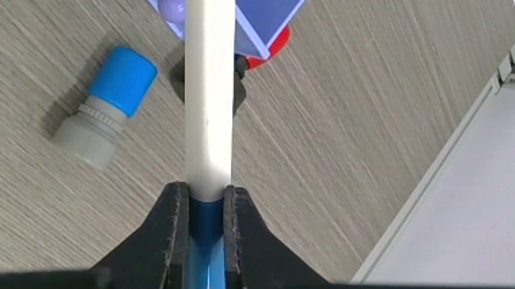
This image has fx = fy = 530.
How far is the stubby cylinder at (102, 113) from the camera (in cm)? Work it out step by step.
Real size ~ 6.3 cm
Edge pixels: (77, 157), (139, 54)
Size in pixels = sqrt((139 - 77)**2 + (157 - 54)**2) = 120 px
Distance from the camera = focal length * real size / size in pixels = 530 * 6.3 / 120 = 27.8 cm
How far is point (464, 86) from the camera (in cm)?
54.1
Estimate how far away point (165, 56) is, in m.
0.321
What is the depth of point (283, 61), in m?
0.380
